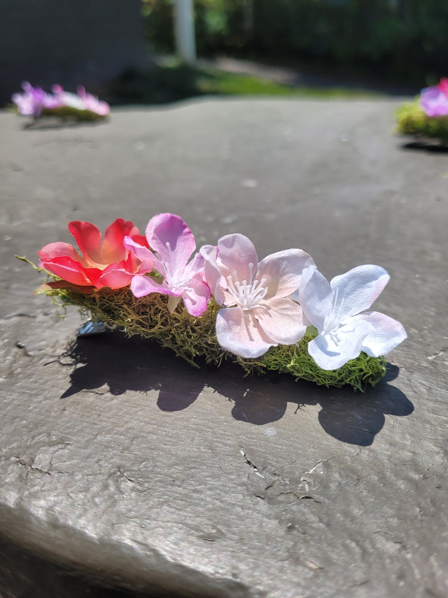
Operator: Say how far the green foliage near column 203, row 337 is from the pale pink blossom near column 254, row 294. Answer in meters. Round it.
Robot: Close to 0.02 meters.
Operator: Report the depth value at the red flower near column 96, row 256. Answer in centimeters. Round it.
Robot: I'd estimate 20 centimeters.
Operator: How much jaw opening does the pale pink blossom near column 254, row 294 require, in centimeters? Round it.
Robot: 3 centimeters
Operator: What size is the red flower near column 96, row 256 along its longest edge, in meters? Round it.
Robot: 0.03 meters end to end.
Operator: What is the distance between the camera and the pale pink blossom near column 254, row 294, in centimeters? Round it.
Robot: Approximately 19 centimeters.
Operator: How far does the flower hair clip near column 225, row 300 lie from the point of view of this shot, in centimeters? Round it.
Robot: Estimated at 19 centimeters.
